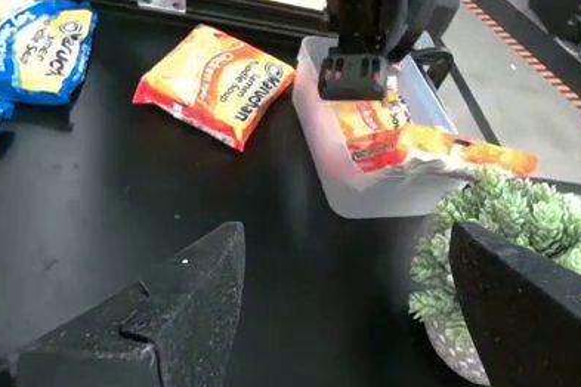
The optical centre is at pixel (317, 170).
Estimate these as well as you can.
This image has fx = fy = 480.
xyz of the plant relative to the camera, in centimetres, axes x forward, y right, z down.
(28.7, 13.2, 2.9)
